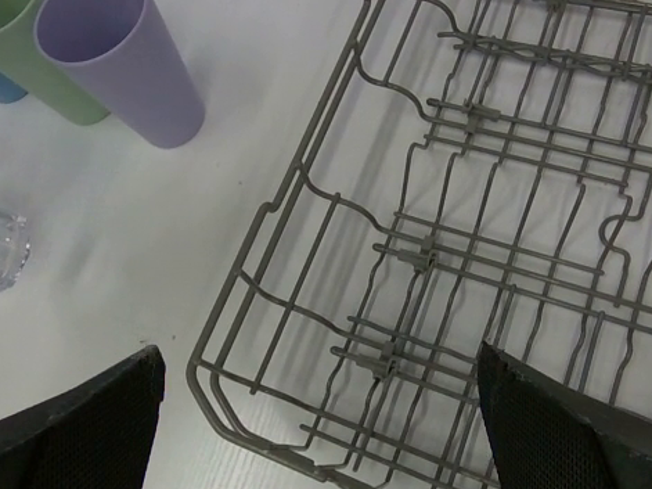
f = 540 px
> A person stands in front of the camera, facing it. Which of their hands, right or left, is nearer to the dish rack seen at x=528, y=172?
left
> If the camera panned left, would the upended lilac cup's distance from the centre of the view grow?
no
